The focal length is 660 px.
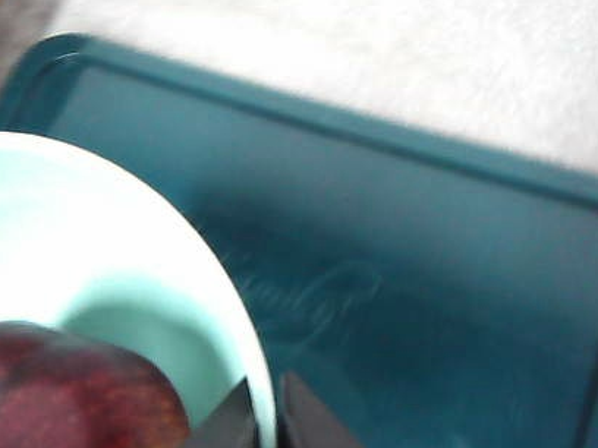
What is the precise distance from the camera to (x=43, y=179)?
129 mm

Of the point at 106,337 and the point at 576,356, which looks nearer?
the point at 106,337

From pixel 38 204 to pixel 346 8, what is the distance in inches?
7.16

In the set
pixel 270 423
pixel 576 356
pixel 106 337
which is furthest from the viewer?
pixel 576 356

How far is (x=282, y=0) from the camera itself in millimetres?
285

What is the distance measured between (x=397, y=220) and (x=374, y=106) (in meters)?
0.050

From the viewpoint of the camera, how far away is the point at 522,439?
216 mm

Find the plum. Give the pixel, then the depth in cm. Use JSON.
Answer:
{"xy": [6, 445], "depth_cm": 10.6}

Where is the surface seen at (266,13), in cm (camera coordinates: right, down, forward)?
(-1.4, -9.0, 28.4)

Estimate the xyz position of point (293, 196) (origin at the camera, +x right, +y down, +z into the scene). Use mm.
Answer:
(-2, -10, 254)

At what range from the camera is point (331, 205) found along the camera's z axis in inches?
9.85

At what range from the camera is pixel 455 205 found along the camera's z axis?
244mm

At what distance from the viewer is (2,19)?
0.303 meters

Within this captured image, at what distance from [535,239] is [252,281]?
101 millimetres

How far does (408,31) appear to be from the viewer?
272 mm

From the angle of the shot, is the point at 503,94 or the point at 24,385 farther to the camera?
the point at 503,94

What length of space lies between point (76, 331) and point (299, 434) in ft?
0.274

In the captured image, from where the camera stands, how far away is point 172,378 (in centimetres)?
15.2
